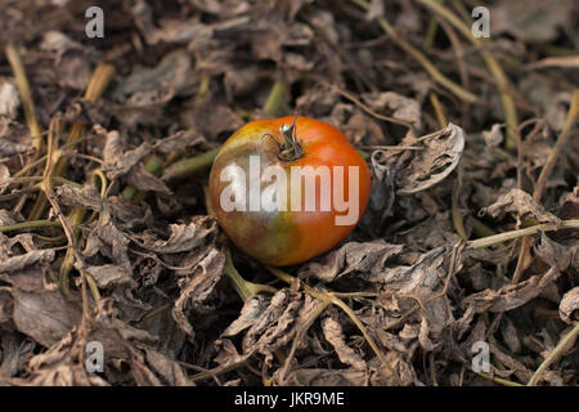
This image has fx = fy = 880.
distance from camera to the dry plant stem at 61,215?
Approximately 36.1 cm
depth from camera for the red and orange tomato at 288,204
Approximately 35.7 cm
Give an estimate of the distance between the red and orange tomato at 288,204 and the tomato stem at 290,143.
Approximately 2.6 cm
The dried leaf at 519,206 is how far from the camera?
Approximately 37.9 cm
